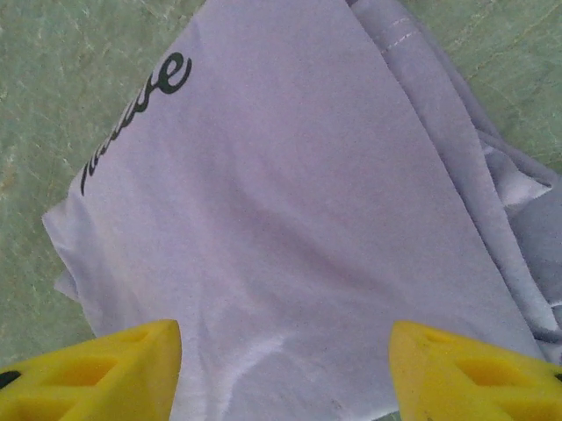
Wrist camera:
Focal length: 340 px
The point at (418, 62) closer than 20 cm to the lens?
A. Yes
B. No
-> A
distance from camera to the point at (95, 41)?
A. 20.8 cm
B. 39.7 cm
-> A
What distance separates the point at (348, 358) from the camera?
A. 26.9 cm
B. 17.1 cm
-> B
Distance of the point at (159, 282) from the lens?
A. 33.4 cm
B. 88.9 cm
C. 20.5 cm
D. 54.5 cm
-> C
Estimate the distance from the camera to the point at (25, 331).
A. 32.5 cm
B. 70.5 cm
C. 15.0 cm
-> A
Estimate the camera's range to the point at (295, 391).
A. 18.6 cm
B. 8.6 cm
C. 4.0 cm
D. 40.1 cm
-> A
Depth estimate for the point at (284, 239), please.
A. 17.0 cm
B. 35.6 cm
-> A
